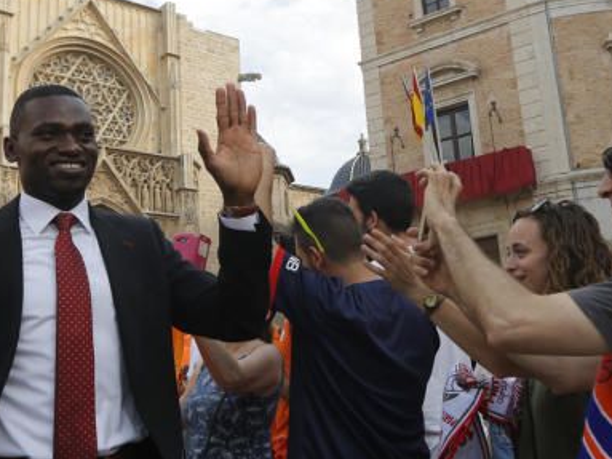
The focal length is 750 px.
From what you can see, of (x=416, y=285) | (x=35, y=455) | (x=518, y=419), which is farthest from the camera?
(x=518, y=419)

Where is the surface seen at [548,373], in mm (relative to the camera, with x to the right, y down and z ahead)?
(667, 389, 2022)

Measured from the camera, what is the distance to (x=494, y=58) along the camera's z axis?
664 inches

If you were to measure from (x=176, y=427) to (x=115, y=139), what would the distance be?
1074 inches

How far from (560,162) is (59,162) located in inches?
575

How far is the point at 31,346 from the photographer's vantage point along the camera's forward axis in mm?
2001

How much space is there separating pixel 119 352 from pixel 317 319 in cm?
64

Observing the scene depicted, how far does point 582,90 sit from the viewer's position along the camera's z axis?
1575cm

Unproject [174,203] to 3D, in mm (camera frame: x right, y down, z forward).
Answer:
(-4643, -964, 27260)

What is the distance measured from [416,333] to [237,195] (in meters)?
0.82

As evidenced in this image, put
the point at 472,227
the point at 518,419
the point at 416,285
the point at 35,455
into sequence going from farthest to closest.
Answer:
the point at 472,227 → the point at 518,419 → the point at 416,285 → the point at 35,455

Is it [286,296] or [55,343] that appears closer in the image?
[55,343]

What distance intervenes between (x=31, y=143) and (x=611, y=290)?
1.65 m

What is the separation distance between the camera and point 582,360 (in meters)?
2.03

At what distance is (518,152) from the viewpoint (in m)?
15.6

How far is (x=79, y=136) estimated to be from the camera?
7.46 ft

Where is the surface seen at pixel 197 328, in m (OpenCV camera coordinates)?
(-0.32, 0.29, 2.26)

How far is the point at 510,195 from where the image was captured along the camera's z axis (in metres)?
16.1

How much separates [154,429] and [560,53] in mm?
15771

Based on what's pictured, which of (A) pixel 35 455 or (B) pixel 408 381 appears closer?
(A) pixel 35 455

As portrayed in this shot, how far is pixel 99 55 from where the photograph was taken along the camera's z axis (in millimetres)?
28600

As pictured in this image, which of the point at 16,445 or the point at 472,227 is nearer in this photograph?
the point at 16,445

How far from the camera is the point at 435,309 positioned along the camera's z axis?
2.35 m
